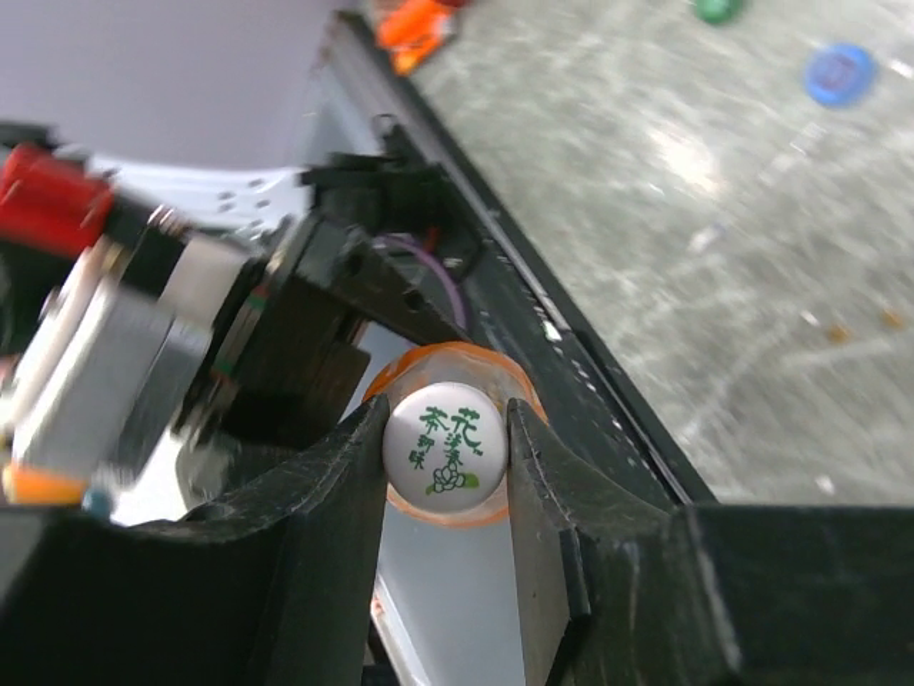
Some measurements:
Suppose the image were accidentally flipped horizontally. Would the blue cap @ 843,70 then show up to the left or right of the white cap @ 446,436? left
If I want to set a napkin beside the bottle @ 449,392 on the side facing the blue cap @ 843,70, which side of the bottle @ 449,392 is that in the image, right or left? right
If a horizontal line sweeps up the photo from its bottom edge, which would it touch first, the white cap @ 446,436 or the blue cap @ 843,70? the white cap
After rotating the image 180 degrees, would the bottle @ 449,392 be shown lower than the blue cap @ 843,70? no
